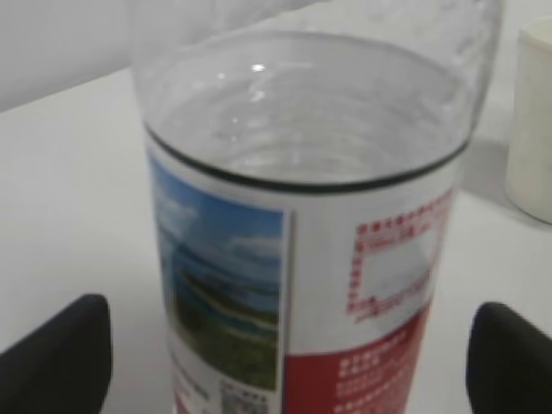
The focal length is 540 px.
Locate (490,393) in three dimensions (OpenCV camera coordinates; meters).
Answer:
(0.042, 0.037, 0.110)

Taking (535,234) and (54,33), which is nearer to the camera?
(535,234)

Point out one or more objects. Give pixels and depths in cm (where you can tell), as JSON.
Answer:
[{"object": "bottle", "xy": [308, 231], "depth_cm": 8.4}, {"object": "water", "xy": [303, 120]}]

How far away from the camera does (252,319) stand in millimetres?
94

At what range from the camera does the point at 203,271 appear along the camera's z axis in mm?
95

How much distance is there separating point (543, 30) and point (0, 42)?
32.2 cm

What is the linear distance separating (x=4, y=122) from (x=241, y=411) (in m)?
0.301

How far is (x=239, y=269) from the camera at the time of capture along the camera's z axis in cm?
9.0

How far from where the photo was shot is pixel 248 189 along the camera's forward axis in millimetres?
83

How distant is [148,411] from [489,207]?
0.619ft

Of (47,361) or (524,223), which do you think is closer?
(47,361)

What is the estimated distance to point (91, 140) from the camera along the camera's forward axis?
328mm

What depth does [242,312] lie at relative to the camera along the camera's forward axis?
0.310 feet

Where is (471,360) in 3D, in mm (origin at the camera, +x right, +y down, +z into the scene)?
(42, 33, 120)

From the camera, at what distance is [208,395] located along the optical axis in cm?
11.3

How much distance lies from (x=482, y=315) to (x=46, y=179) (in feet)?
0.808

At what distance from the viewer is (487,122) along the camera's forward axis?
0.355 m

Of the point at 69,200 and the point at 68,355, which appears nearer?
the point at 68,355
